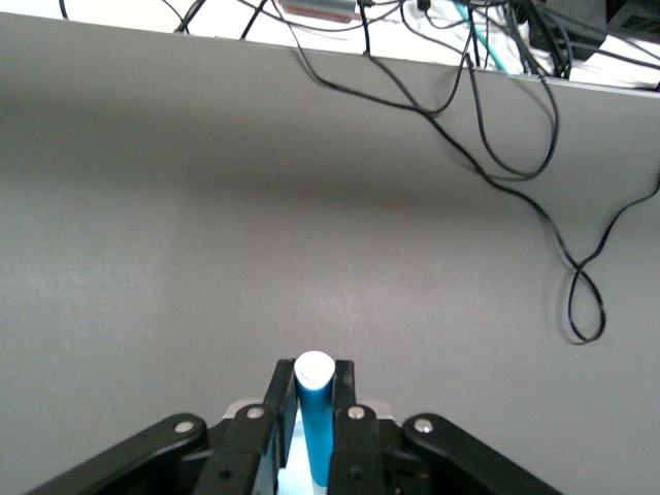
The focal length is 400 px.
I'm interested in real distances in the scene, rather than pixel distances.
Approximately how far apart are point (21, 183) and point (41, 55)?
5.93 inches

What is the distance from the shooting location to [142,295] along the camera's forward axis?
0.35 metres

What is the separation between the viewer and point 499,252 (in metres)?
0.40

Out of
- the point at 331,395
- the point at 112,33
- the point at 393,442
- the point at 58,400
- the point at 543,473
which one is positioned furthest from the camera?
the point at 112,33

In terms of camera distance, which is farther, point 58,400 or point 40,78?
point 40,78

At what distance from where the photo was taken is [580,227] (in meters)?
0.42

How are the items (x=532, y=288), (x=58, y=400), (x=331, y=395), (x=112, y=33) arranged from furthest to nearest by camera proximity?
(x=112, y=33)
(x=532, y=288)
(x=58, y=400)
(x=331, y=395)

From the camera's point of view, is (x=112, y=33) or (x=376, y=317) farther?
(x=112, y=33)

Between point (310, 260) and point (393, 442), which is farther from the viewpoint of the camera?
point (310, 260)

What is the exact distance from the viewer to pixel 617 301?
39.9 centimetres

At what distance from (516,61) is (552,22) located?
75 mm

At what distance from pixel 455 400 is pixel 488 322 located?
8.0cm

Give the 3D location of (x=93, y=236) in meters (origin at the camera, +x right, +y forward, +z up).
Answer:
(-0.216, 0.357, 0.011)

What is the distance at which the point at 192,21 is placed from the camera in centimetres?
46.2

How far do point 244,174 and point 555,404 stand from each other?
0.36 meters

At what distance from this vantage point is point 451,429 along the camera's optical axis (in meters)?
0.11

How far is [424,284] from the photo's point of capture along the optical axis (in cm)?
38.0

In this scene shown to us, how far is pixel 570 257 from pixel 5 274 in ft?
1.74

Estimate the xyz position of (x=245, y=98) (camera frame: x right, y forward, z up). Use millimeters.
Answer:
(-93, 426, 161)

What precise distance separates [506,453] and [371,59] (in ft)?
1.41

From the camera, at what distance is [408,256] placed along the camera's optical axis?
388 mm

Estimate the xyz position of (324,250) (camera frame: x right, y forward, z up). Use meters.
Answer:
(-0.008, 0.380, -0.001)

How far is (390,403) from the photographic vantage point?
13.41 inches
